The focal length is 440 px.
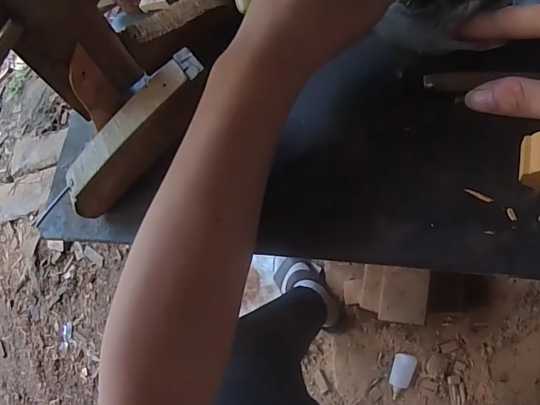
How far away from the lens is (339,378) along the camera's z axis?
39.58 inches

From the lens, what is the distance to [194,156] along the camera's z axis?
22.7 centimetres

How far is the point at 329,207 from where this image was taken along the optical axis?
24.6 centimetres

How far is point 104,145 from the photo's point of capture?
286 millimetres

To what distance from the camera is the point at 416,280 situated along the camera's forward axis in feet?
2.718

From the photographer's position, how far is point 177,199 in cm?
22.5

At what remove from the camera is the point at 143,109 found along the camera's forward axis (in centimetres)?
28.1

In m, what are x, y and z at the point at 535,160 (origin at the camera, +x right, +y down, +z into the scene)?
(0.123, -0.025, 0.180)

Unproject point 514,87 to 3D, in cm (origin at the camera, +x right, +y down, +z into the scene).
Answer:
(11.6, -6.2, 18.9)

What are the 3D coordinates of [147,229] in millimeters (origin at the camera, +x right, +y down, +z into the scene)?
(-68, 13, 235)

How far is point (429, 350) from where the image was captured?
92.2 cm

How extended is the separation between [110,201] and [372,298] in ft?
2.328

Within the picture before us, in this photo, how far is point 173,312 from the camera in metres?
0.218
